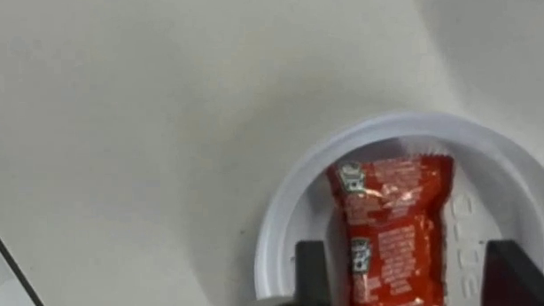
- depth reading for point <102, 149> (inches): 7.6
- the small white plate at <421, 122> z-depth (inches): 7.3
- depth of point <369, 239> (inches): 7.1
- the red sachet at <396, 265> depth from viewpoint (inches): 7.3
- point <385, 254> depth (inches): 7.2
